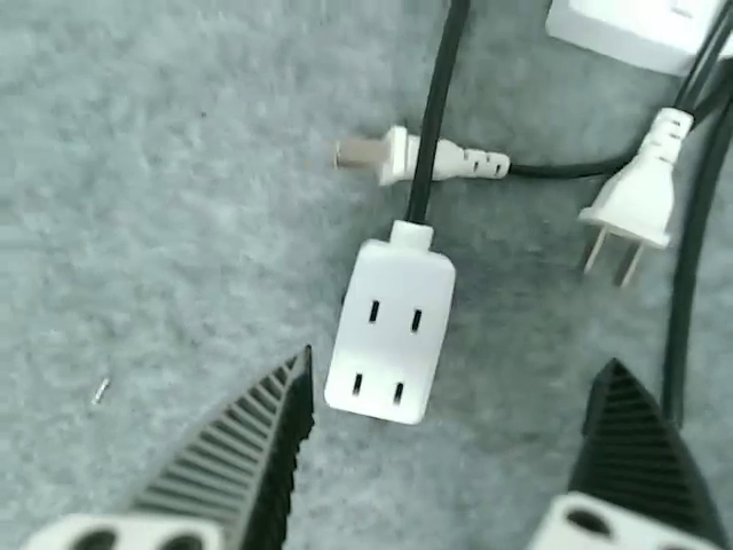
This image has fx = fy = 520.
i need the depth for pixel (x=679, y=325)
A) 0.161 m
B) 0.348 m
-> A
What depth does the camera see the small plug at (x=396, y=155) at?
A) 0.983 m
B) 0.522 m
C) 0.277 m
D) 0.147 m
-> D
Would the face-up socket at (x=389, y=328) be more than 0.061 m from the camera in this shot?
A) No
B) Yes
-> B
need distance the face-up socket at (x=389, y=328) to pixel (x=694, y=433)
A) 0.104 m
B) 0.179 m
-> A
Give me the depth of pixel (x=467, y=78).
A) 0.167 m
B) 0.051 m
C) 0.092 m
-> A
i need the depth for pixel (x=383, y=109)
A) 0.169 m
B) 0.081 m
C) 0.038 m
-> A
Need depth of pixel (x=714, y=356) from the camera.
A) 0.162 m
B) 0.310 m
-> A
Is pixel (x=78, y=508) located more distant from the camera compared to pixel (x=380, y=253)?
A) Yes
B) No
-> A
